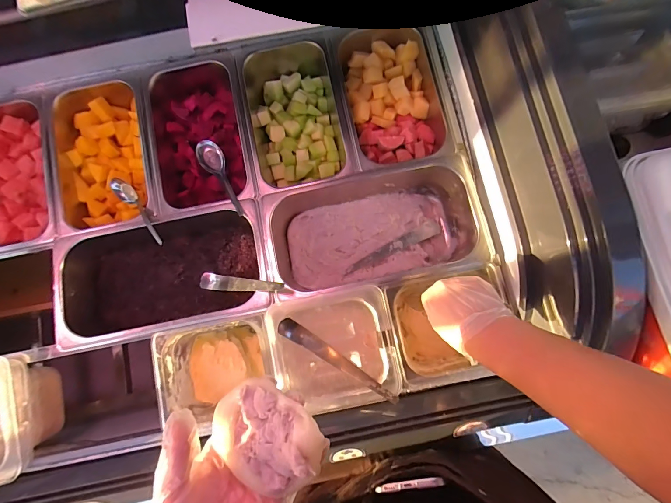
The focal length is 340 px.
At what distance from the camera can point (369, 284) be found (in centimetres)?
50.3

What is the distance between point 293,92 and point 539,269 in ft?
1.67

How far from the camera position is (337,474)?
1.713ft

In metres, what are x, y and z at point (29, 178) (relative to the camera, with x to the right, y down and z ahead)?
(-0.554, -0.133, 0.613)

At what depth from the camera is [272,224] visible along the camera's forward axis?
0.54m

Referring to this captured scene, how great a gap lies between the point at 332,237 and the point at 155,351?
0.33m

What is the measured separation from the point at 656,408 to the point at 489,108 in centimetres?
39.0

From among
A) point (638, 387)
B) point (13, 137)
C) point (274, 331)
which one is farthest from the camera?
point (13, 137)

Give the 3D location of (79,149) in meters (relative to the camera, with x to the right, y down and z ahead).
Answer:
(-0.456, -0.181, 0.603)

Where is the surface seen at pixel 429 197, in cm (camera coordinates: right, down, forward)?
(17.1, -10.0, 61.9)

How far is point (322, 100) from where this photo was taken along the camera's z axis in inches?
24.81

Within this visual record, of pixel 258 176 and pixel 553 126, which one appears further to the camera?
pixel 258 176

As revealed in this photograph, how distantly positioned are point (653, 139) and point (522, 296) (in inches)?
16.15

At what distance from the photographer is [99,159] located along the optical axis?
622 millimetres

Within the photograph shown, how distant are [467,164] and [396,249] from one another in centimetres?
17.5

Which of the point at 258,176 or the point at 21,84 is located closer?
the point at 258,176

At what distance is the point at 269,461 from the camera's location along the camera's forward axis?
0.950 ft

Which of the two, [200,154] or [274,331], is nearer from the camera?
[274,331]

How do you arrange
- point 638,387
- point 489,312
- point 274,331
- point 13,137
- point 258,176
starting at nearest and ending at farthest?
point 638,387 < point 489,312 < point 274,331 < point 258,176 < point 13,137

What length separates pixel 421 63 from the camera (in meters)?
0.60

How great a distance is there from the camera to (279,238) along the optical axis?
0.57m

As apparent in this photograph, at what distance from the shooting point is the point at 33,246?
0.56 metres

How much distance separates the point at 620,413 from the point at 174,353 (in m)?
0.55
